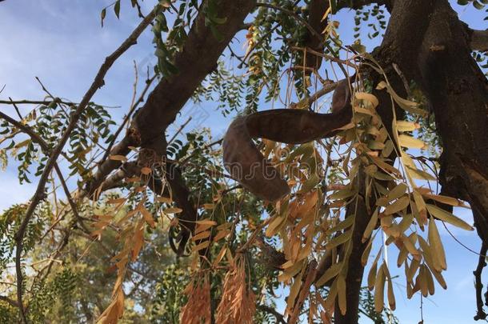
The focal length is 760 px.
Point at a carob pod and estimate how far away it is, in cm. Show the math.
Pixel: (278, 132)
Opposite edges: (229, 172), (349, 95)
Apparent size = √((349 − 229)² + (172 − 95)²) = 143 px
Physical size ≈ 11.0 cm
Distance from the camera = focal length × physical size ÷ apparent size = 760 × 11.0 ÷ 143 = 58.5 cm
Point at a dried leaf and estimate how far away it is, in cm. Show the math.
Pixel: (448, 217)
Opposite edges: (426, 205), (473, 230)
Apparent size = √((473 − 426)² + (230 − 205)²) = 53 px
Physical size ≈ 3.9 cm
Distance from the camera = focal length × physical size ÷ apparent size = 760 × 3.9 ÷ 53 = 55.9 cm
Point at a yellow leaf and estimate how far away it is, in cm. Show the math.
Pixel: (437, 244)
Opposite edges: (430, 218), (443, 269)
Apparent size = √((443 − 430)² + (269 − 218)²) = 53 px
Physical size ≈ 3.8 cm
Distance from the camera = focal length × physical size ÷ apparent size = 760 × 3.8 ÷ 53 = 54.5 cm
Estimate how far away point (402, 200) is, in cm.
57.6
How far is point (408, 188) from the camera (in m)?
0.585
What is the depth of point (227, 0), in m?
0.821
